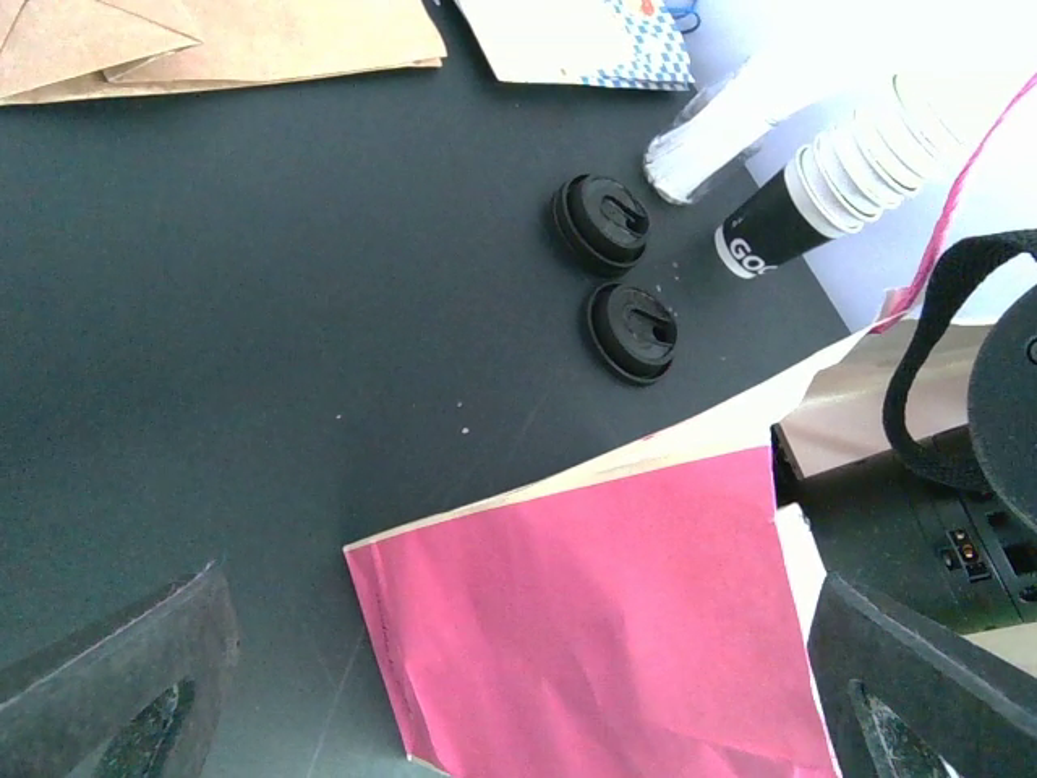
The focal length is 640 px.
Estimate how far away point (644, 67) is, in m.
0.631
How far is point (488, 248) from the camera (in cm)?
46.5
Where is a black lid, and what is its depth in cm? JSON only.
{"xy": [632, 324], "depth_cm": 49.3}
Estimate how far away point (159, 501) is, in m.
0.297
